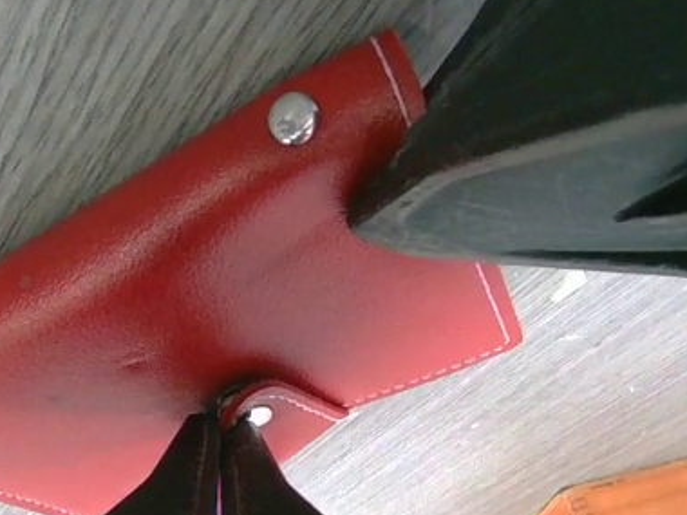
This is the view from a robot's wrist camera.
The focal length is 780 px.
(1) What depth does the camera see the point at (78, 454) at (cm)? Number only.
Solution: 13.9
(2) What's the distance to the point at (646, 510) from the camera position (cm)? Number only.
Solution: 31.5
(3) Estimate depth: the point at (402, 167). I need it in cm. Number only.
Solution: 9.8
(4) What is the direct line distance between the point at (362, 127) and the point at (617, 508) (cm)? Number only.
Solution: 25.8
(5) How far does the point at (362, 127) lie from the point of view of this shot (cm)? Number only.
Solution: 10.8
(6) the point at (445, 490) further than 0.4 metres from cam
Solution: nope
